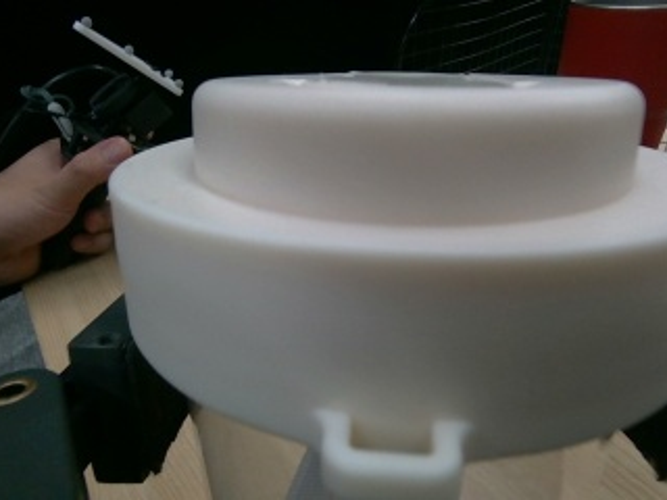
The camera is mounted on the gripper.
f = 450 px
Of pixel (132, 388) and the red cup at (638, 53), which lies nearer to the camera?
pixel (132, 388)
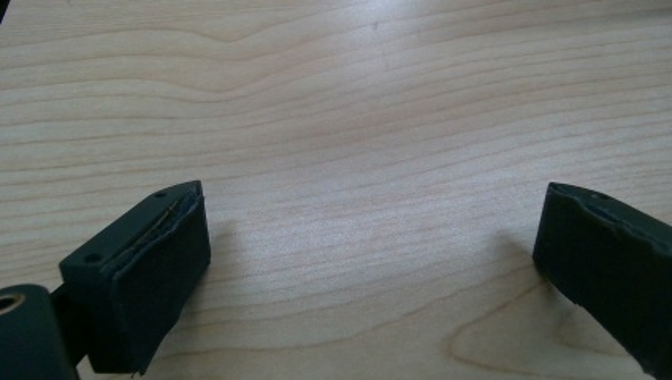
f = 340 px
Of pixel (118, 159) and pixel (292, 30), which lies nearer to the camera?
pixel (118, 159)
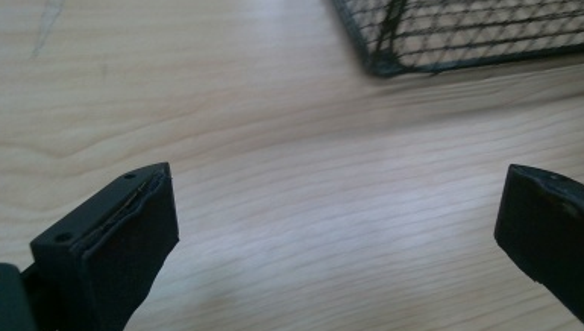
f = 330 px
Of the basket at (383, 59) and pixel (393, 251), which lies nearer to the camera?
pixel (393, 251)
